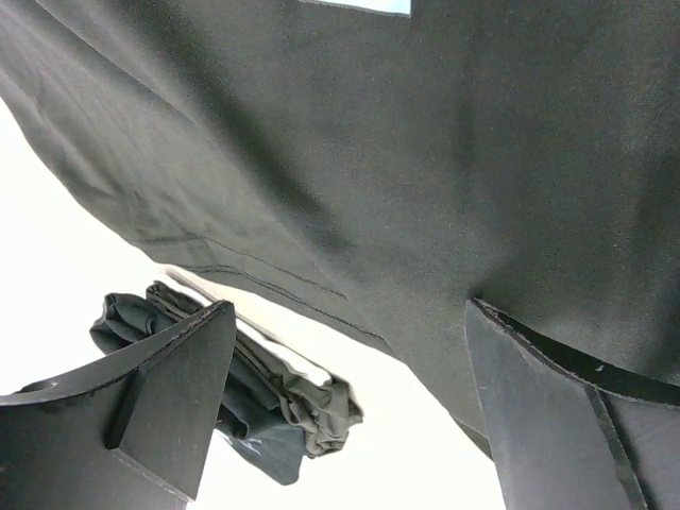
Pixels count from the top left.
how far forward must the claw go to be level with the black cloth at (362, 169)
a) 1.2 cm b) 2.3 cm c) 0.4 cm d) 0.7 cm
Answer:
b
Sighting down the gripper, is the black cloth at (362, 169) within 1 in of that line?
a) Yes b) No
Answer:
b
